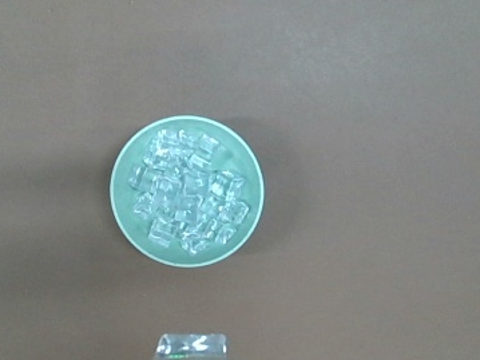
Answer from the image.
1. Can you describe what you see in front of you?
I'm looking down at a plain brownish surface with a round, pale green dish on it. The dish holds a pile of clear, shiny pieces that look like ice cubes. Part of another clear object shows at the bottom edge of the view.
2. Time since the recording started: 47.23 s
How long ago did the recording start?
47.23 s
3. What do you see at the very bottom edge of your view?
A clear, shiny object with a bit of green
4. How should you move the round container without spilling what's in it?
Grip it gently by the rim, keep it level and move it slowly.
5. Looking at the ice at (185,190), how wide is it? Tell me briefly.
Approximately 105 millimeters.
